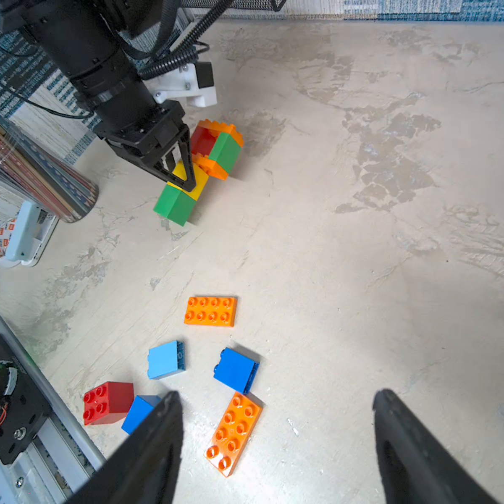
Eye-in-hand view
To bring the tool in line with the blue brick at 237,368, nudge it left.
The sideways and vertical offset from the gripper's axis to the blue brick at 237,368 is 4.6 centimetres left and 15.4 centimetres down.
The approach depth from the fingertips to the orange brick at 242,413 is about 12.6 centimetres.
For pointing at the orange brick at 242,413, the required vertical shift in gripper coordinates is down.
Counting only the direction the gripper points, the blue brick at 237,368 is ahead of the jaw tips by 15.6 centimetres.
